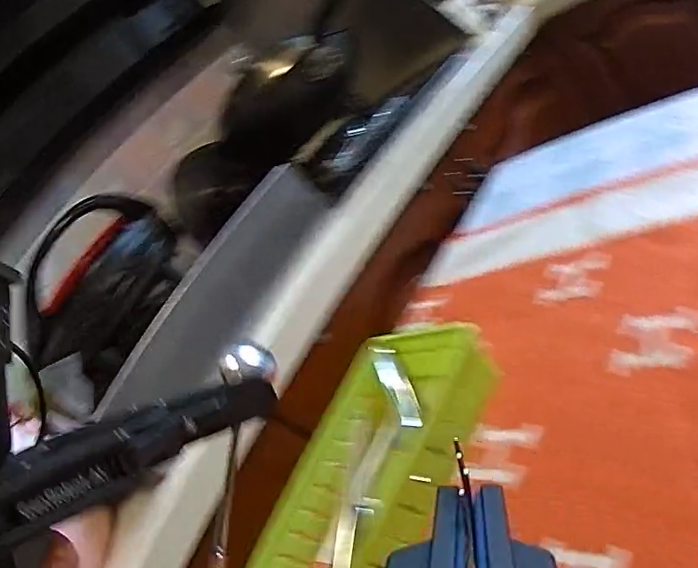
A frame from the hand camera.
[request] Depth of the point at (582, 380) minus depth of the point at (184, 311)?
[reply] around -22.6 centimeters
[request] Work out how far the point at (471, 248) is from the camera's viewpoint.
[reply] around 54.0 centimeters
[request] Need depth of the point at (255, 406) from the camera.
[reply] around 23.2 centimeters
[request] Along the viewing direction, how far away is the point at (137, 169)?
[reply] around 102.2 centimeters
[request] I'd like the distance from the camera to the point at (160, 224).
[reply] around 68.4 centimeters
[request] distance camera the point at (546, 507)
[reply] around 25.6 centimeters
